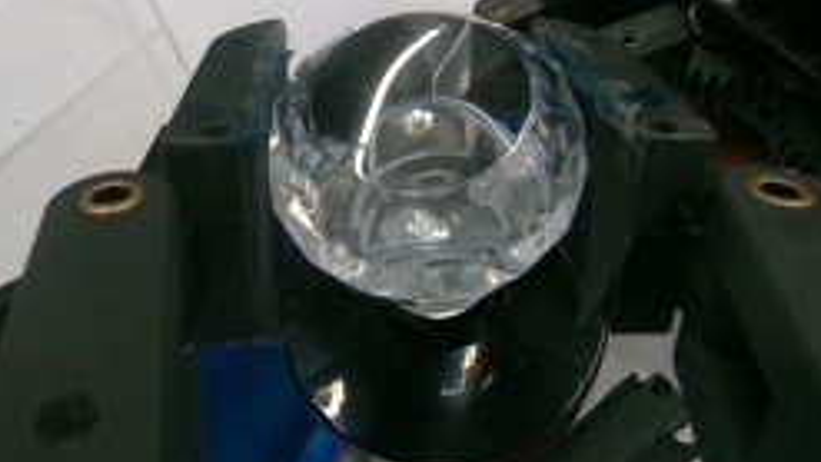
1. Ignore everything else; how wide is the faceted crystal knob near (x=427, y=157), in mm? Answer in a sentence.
It's about 42 millimetres across.
